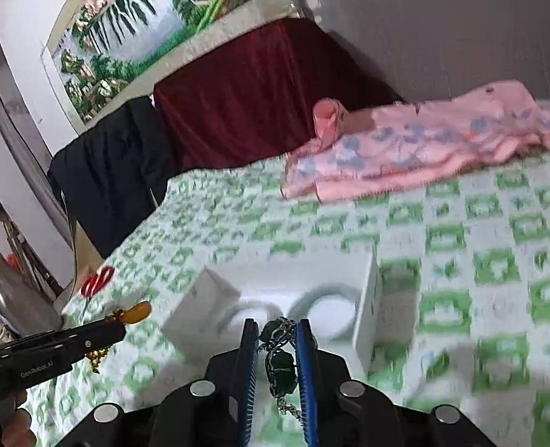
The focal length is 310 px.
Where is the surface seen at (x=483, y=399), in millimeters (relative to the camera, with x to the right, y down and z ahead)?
(134, 108, 141)

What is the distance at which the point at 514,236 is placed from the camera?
0.775 feet

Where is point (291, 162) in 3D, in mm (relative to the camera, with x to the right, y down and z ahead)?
(30, -112, 567)

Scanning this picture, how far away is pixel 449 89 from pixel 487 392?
70.0 cm

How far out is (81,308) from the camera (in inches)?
18.93

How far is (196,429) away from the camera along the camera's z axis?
0.199ft

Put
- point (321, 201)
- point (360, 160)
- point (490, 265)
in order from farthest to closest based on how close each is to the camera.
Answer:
point (360, 160)
point (321, 201)
point (490, 265)

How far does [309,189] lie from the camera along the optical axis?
458 mm

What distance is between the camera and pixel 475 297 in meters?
0.21

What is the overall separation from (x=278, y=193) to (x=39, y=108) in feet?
5.40

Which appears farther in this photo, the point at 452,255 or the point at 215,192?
the point at 215,192

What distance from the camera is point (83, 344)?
19.1 cm

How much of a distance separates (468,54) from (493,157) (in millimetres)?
397

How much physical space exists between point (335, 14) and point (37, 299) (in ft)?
2.74

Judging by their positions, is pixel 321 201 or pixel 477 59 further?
pixel 477 59

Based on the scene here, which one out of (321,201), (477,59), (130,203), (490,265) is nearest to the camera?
(490,265)

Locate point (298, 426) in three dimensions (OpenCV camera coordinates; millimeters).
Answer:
(16, 142, 184)

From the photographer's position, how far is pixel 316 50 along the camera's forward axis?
590 millimetres

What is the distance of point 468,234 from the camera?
0.878 ft

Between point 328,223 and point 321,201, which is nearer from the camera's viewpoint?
point 328,223

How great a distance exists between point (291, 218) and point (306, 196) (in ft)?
0.17

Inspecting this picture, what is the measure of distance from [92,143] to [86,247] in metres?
0.39

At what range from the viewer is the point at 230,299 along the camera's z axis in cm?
33.7
